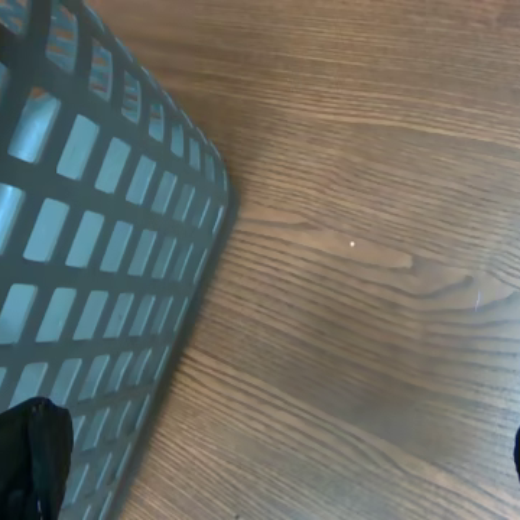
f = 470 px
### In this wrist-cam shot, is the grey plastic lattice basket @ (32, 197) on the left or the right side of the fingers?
left

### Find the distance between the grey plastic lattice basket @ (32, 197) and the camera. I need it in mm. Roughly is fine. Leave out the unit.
178

